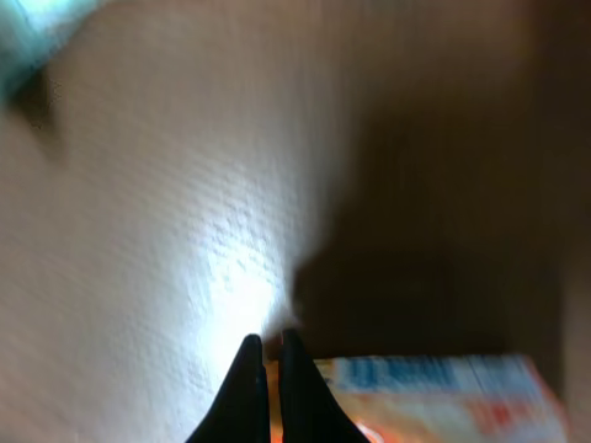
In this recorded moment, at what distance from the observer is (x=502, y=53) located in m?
0.091

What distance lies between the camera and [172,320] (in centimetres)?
12.1

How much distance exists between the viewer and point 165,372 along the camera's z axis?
0.126 meters

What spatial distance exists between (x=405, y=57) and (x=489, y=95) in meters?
0.021

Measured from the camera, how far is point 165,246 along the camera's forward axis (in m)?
0.115

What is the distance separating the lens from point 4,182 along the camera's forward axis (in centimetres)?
11.7

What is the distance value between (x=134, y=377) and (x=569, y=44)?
0.148 meters

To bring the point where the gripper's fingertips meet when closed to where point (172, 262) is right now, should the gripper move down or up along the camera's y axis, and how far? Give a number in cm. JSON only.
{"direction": "up", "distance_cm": 2.2}

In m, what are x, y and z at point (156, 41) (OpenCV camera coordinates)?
(-0.036, -0.047, 0.100)

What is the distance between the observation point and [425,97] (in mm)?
95

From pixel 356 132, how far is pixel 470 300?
5.2 cm

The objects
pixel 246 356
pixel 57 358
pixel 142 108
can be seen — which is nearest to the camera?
pixel 246 356

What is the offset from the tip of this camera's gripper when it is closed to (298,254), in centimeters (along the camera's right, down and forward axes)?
(0.9, -2.6, 1.5)

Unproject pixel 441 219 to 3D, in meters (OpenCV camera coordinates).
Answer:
(0.036, 0.000, 0.102)

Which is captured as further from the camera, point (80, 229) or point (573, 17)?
point (80, 229)

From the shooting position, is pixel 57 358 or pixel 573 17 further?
pixel 57 358

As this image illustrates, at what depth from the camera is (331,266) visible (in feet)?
0.357

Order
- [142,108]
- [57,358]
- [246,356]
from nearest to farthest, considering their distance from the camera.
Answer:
[246,356], [142,108], [57,358]

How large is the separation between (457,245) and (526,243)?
0.051ft

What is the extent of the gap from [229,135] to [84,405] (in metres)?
0.110

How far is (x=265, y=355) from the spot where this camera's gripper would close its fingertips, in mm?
25

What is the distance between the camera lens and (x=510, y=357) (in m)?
0.108

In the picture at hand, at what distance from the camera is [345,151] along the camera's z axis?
0.330 ft

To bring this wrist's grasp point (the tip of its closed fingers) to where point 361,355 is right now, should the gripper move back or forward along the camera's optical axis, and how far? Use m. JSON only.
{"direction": "forward", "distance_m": 0.020}

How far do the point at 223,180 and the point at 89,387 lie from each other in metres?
0.090

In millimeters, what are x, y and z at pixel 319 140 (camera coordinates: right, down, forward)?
(6, -20, 101)
